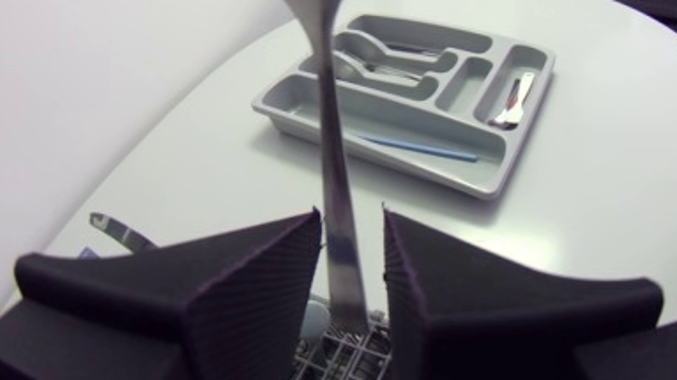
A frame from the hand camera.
Question: Need to know the nearer one: pixel <336, 366> or pixel <359, 211>.
Answer: Weighing pixel <336, 366> against pixel <359, 211> for camera distance, the nearer is pixel <336, 366>.

Question: Distance of pixel <336, 366> relative to pixel <48, 211>? Roughly is fine.
Answer: The distance of pixel <48, 211> from pixel <336, 366> is about 0.60m.

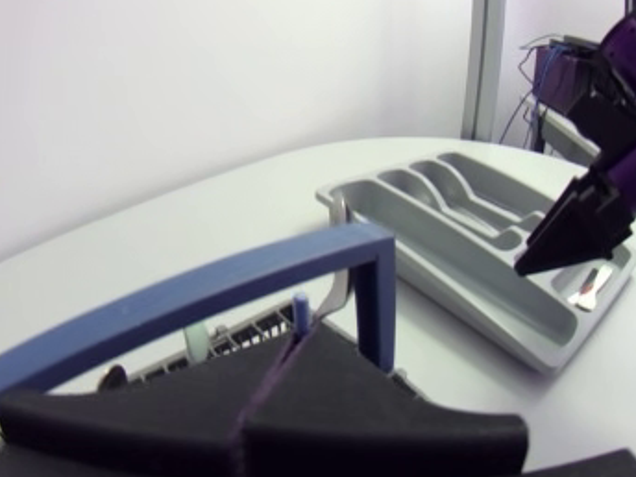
Question: Need to know the nearer one: pixel <241, 159> or pixel <159, 294>.
Answer: Weighing pixel <241, 159> against pixel <159, 294> for camera distance, the nearer is pixel <159, 294>.

Question: Distance of pixel <241, 159> relative to pixel <209, 134>? Roughly is fine.
Answer: The distance of pixel <209, 134> from pixel <241, 159> is about 0.09m.

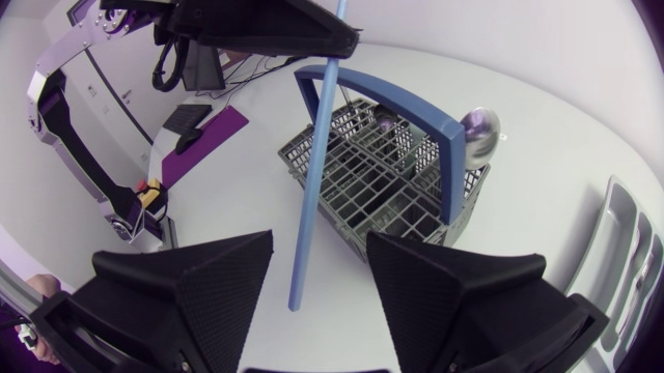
Question: Need to know the nearer one: pixel <257, 245> or pixel <356, 325>.
Answer: Weighing pixel <257, 245> against pixel <356, 325> for camera distance, the nearer is pixel <257, 245>.

Question: Distance of pixel <195, 135> relative to pixel <257, 245>? Roughly is fine.
Answer: The distance of pixel <257, 245> from pixel <195, 135> is about 0.77m.

